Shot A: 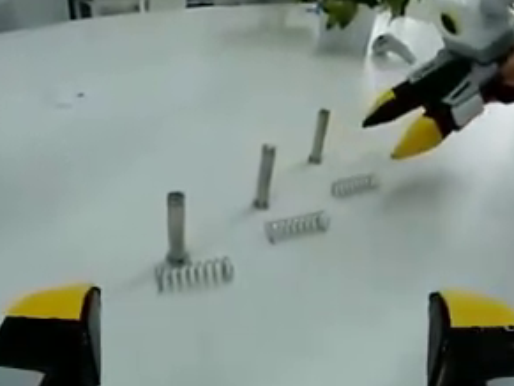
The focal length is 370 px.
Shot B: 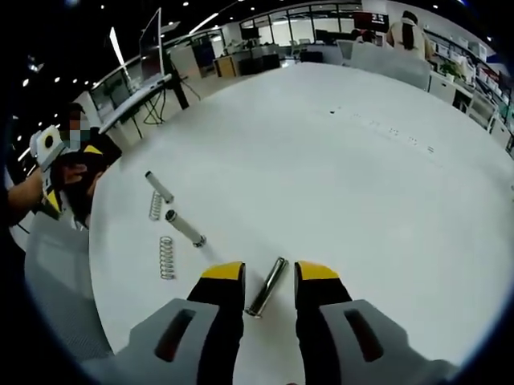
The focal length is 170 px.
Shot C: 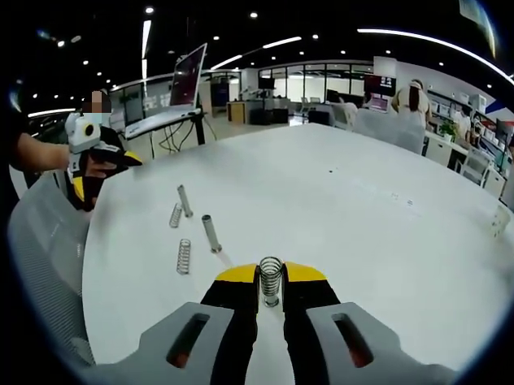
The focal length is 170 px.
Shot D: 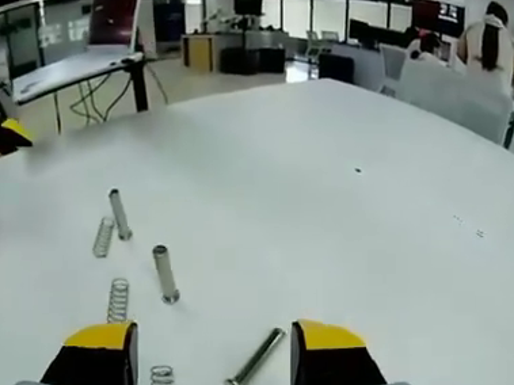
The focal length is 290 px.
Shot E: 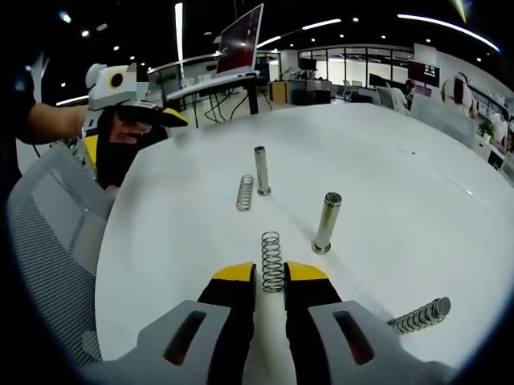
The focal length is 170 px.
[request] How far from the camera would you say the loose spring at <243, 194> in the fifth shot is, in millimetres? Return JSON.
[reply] {"estimate_mm": 204}
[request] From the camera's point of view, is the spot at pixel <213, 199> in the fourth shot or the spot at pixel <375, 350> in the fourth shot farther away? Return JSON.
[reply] {"estimate": "spot at pixel <213, 199> in the fourth shot"}
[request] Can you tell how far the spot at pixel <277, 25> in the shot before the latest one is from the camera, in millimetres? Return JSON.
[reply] {"estimate_mm": 5380}
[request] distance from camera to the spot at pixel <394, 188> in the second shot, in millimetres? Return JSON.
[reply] {"estimate_mm": 168}
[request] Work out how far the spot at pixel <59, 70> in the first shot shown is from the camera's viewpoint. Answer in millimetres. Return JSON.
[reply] {"estimate_mm": 581}
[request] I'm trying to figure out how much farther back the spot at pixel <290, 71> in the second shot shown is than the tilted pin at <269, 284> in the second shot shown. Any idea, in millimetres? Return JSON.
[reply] {"estimate_mm": 505}
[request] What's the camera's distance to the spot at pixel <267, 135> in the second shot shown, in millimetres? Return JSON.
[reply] {"estimate_mm": 289}
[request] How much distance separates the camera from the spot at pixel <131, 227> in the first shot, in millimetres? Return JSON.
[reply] {"estimate_mm": 289}
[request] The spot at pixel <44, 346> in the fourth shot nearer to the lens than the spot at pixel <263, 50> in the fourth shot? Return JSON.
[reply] {"estimate": true}
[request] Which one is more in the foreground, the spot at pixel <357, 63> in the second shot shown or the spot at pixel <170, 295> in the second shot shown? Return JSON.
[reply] {"estimate": "spot at pixel <170, 295> in the second shot shown"}
